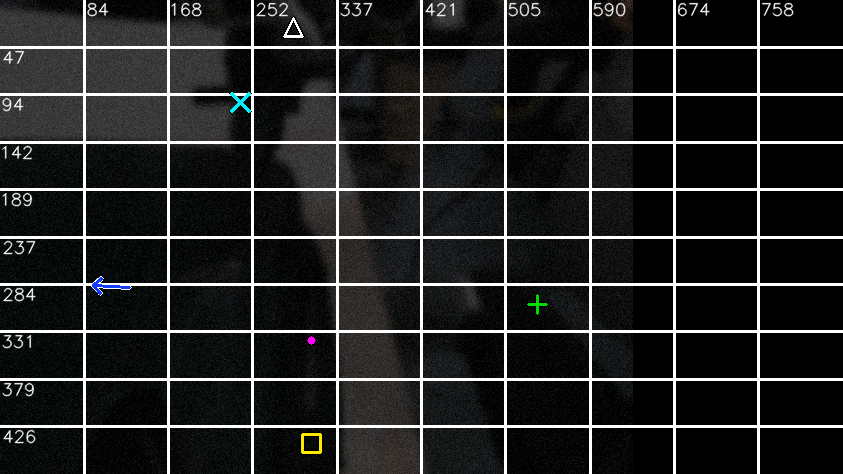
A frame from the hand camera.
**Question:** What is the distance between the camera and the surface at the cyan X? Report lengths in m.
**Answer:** 0.270

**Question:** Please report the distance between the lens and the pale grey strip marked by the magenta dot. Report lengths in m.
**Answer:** 0.246

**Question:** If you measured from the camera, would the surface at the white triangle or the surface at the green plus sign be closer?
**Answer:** surface at the green plus sign

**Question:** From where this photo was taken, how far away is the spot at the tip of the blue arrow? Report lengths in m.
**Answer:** 0.243

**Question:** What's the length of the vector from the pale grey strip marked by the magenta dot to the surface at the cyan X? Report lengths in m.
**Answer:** 0.168

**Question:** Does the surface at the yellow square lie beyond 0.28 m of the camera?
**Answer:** no

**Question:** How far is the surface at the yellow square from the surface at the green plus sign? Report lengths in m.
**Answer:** 0.159

